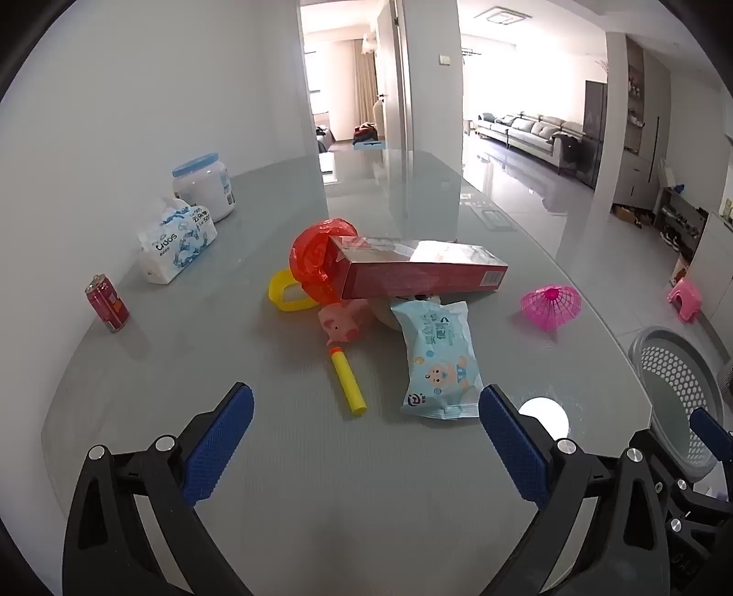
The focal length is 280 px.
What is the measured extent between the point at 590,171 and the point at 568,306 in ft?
14.406

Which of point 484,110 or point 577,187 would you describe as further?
point 484,110

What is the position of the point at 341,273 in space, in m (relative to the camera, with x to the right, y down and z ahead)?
(-0.020, -0.027, 0.223)

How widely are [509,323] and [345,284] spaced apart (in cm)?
19.3

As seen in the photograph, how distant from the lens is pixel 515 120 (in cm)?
441.5

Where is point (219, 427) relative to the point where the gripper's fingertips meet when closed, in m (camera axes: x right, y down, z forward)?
(-0.049, 0.006, -0.052)

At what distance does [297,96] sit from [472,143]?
4.423 meters

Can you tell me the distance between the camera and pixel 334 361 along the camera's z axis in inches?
10.10

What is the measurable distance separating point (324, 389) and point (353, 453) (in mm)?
68

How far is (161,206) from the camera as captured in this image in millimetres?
388

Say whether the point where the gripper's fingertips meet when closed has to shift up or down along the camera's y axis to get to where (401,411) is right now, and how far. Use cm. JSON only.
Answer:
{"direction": "down", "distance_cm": 4.9}

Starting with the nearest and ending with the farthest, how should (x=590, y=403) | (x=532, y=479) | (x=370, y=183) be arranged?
(x=532, y=479)
(x=590, y=403)
(x=370, y=183)

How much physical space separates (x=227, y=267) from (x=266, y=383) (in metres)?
0.256

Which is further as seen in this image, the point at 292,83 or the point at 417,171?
the point at 292,83

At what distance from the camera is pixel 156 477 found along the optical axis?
47mm

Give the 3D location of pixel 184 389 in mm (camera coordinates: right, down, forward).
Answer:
(-198, 90, 251)

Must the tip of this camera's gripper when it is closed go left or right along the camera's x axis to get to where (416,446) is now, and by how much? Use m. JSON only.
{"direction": "right", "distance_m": 0.039}

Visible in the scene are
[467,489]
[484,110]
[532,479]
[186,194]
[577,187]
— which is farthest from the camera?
[484,110]

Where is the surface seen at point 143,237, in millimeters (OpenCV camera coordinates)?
(-395, -123, 371)

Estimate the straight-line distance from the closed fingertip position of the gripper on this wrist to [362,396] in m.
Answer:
0.118

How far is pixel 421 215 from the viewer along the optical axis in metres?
0.497

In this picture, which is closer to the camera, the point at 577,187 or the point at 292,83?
the point at 292,83

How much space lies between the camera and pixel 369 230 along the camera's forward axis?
467 mm

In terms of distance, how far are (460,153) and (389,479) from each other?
2481 millimetres

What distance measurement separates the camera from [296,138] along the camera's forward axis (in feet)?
6.229

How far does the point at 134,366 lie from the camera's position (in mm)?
276

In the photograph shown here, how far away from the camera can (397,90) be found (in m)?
1.899
